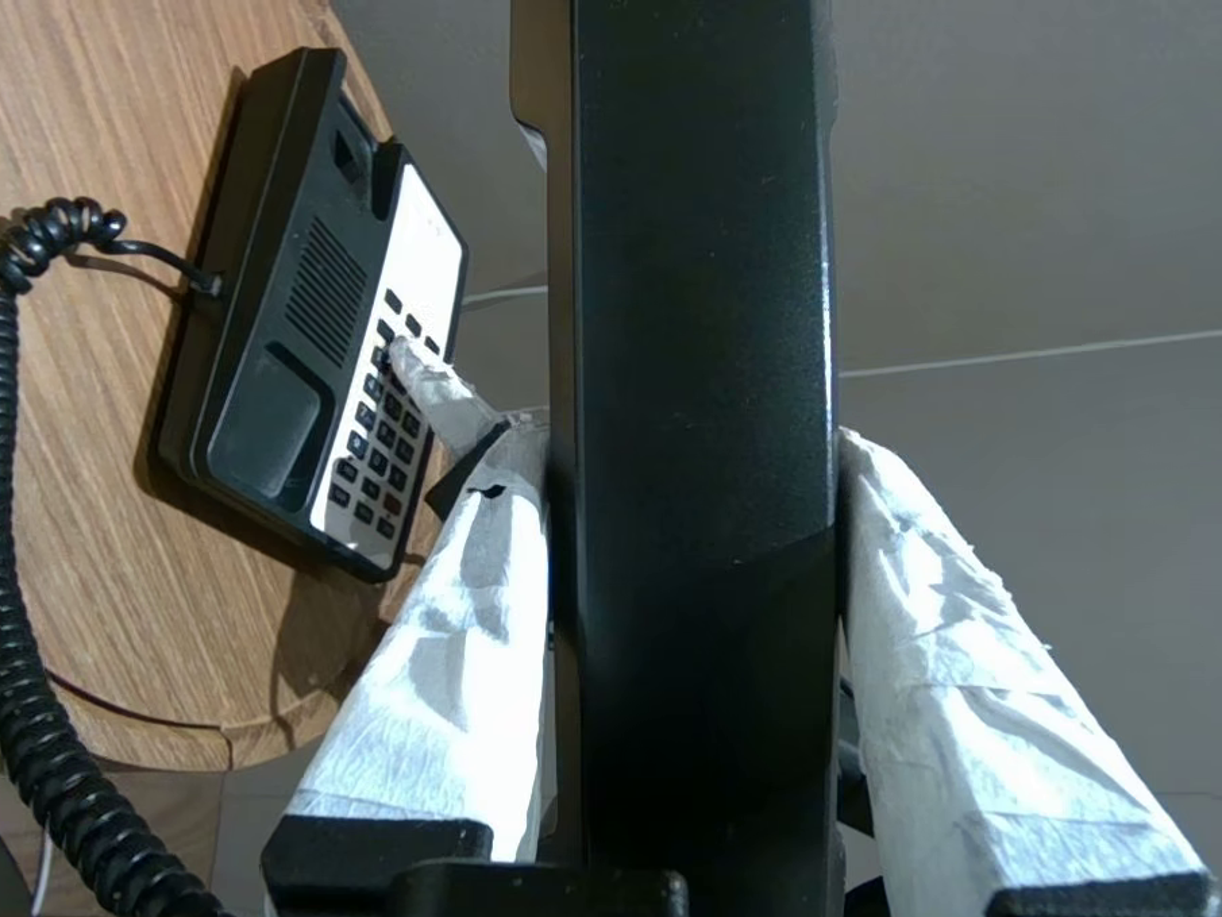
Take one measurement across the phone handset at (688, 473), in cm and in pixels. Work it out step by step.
Actual size ≈ 3.1 cm
Edges: (550, 475), (833, 472)
Size in the image = sqrt((833 - 550)^2 + (475 - 472)^2) = 283 px
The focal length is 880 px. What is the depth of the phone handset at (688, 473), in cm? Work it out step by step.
Depth = focal length * actual size / size in the image = 880 * 3.1 / 283 = 9.6 cm
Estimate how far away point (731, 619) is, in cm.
9.5
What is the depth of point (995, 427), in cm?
102.1
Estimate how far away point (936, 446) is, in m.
1.032
